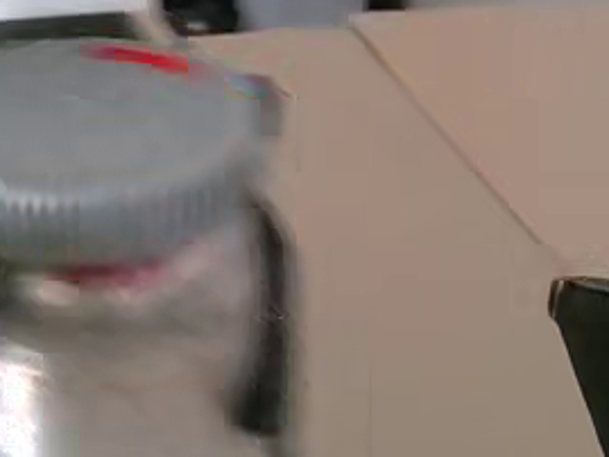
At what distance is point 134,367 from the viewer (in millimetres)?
113

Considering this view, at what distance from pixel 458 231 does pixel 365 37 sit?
0.861 feet

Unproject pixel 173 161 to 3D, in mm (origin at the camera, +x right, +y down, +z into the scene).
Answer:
(-16, -8, 105)

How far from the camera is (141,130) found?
0.110 meters

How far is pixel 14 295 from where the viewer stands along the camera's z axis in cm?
10.7

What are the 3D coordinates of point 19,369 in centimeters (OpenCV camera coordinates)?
(-3.5, 1.7, 10.6)

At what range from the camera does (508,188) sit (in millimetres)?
518

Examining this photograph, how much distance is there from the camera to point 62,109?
0.371 feet

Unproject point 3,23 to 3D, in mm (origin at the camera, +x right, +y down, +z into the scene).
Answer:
(-60, -41, 172)

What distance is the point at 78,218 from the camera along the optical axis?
0.100 meters

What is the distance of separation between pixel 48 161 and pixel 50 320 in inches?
0.78

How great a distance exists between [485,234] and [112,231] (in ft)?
1.299

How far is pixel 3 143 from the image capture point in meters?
0.107

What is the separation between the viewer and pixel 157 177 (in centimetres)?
10.3

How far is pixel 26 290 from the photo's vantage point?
0.106 meters
